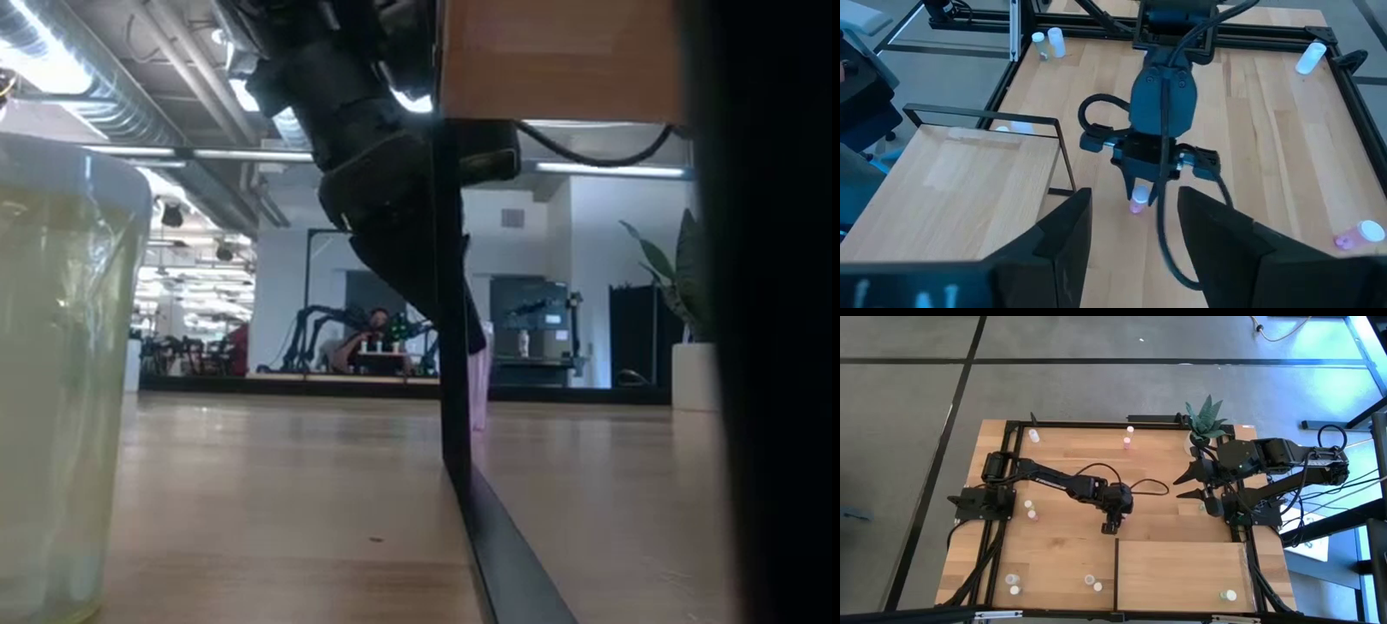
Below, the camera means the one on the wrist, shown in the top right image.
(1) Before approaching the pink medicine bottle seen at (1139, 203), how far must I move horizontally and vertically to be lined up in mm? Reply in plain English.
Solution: Needs 29 millimeters right and 157 millimeters down to point at the pink medicine bottle seen at (1139, 203).
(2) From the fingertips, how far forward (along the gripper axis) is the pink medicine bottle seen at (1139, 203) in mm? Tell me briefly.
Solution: Approx. 257 millimeters.
